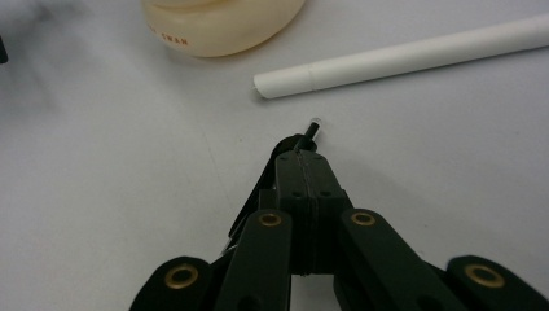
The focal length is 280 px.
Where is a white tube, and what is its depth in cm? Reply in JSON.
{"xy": [523, 35], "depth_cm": 11.2}
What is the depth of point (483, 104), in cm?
11.4
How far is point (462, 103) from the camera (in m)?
0.116
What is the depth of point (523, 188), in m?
0.097
